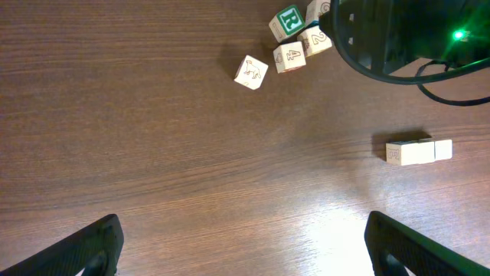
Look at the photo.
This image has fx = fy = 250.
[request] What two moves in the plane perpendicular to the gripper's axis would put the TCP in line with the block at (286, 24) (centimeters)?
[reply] Move 5.1 cm right and 6.4 cm up.
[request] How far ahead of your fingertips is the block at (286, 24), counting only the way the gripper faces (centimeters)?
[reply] Looks like 26.9 cm.
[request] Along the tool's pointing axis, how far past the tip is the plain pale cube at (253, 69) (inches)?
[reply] Roughly 9.4 in ahead of the tips.
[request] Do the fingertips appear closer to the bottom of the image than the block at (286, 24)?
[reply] Yes.
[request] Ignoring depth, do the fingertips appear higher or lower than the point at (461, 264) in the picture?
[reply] The fingertips are higher in the picture.
